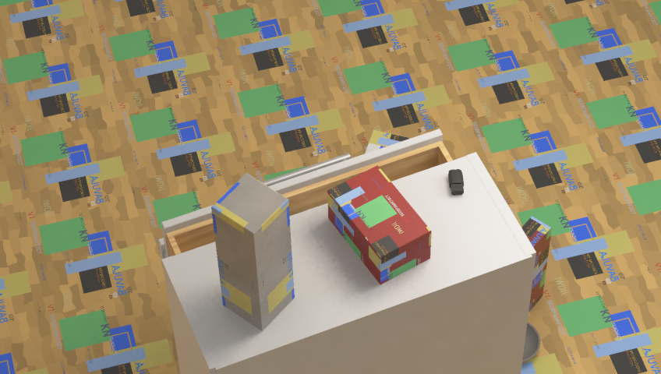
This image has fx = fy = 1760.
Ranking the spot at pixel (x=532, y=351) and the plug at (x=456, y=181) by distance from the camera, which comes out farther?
spot at pixel (x=532, y=351)
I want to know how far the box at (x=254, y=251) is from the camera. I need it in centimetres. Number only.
214
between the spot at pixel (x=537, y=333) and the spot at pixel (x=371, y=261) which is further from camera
spot at pixel (x=537, y=333)
